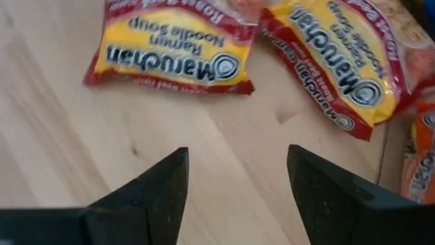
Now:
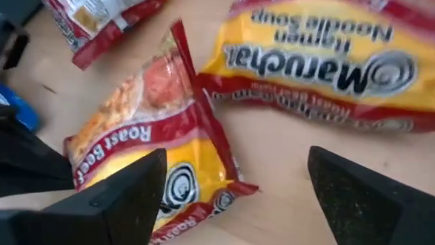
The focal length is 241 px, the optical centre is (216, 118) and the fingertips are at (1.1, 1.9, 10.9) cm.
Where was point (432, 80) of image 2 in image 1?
[379, 112]
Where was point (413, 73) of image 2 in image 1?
[375, 102]
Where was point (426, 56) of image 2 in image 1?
[387, 98]
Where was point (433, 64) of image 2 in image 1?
[386, 105]
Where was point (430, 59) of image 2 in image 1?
[387, 102]
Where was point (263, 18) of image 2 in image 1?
[333, 9]
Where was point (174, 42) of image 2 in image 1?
out of view
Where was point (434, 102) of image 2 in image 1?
[372, 124]
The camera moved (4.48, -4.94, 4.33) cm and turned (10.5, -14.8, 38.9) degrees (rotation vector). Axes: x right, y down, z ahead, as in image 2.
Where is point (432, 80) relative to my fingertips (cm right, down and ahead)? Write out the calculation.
Match in image 1: (379, 112)
Lens distortion: small
Corrected for the turn = (379, 112) rotated by (-10.5, 14.8, -38.9) degrees = (441, 12)
Shift in y = 12 - 80 = -68 px
Pixels from centre = 12 - 118 = -106 px
Depth = (focal length * move down - pixels from centre * move ahead) / shift = (241 * (-4.94) - (-106) * 4.33) / (-68) = (-1190.54 - (-458.98)) / (-68) = -731.56 / (-68) = 10.8 cm
Right of the camera = (x - centre x) * depth / focal length = (432 - 216) * 10.8 / 241 = 9.7 cm
Down from the camera = (y - centre y) * depth / focal length = (80 - 118) * 10.8 / 241 = -1.7 cm
Offset = (right, down, depth) - fingertips = (9.7, -1.7, 10.8) - (1.1, 1.9, 10.9) = (8.6, -3.6, -0.1) cm
Between the fingers? no
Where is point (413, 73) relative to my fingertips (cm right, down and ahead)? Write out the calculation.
Match in image 1: (375, 102)
Lens distortion: small
Corrected for the turn = (375, 102) rotated by (-10.5, 14.8, -38.9) degrees = (427, 8)
Shift in y = 8 - 73 = -65 px
Pixels from centre = 8 - 118 = -110 px
Depth = (focal length * move down - pixels from centre * move ahead) / shift = (241 * (-4.94) - (-110) * 4.33) / (-65) = (-1190.54 - (-476.3)) / (-65) = -714.24 / (-65) = 11.0 cm
Right of the camera = (x - centre x) * depth / focal length = (413 - 216) * 11.0 / 241 = 9.0 cm
Down from the camera = (y - centre y) * depth / focal length = (73 - 118) * 11.0 / 241 = -2.1 cm
Offset = (right, down, depth) - fingertips = (9.0, -2.1, 11.0) - (1.1, 1.9, 10.9) = (7.9, -4.0, 0.1) cm
Between the fingers? no
